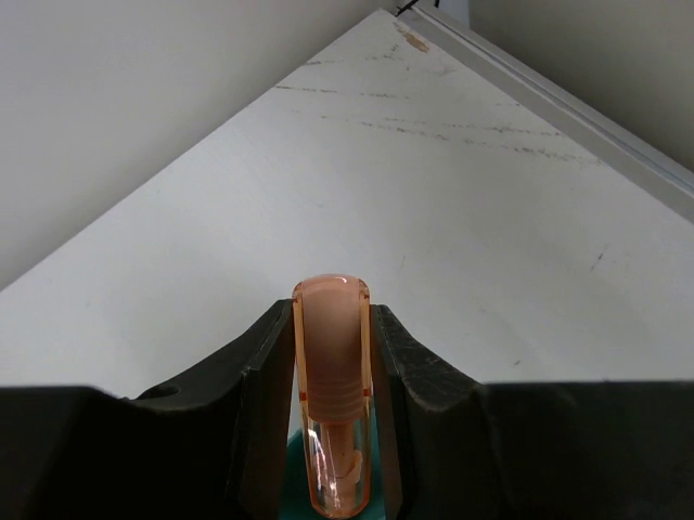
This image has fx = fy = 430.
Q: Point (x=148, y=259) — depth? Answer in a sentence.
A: Point (x=148, y=259) is at a depth of 334 millimeters.
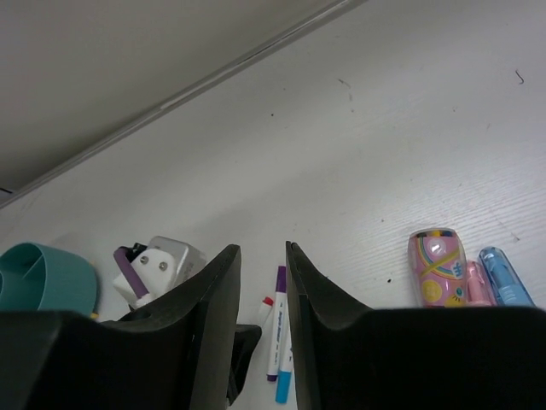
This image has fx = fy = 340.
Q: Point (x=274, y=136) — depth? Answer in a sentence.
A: Point (x=274, y=136) is at a depth of 471 millimeters.
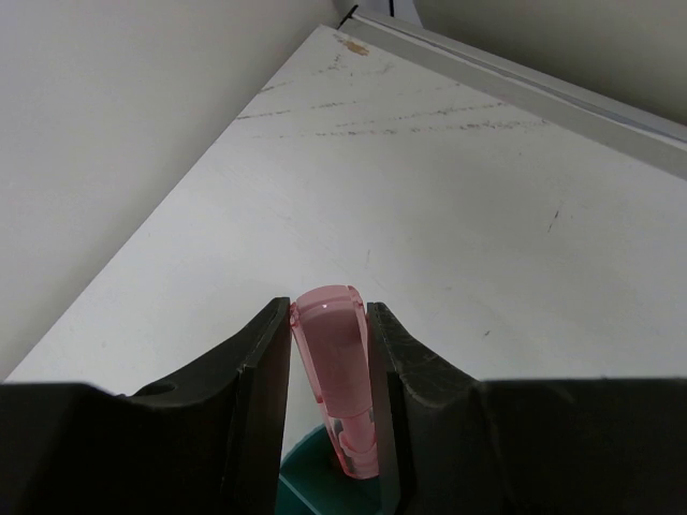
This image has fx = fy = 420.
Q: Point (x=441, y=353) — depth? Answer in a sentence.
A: Point (x=441, y=353) is at a depth of 277 millimeters.
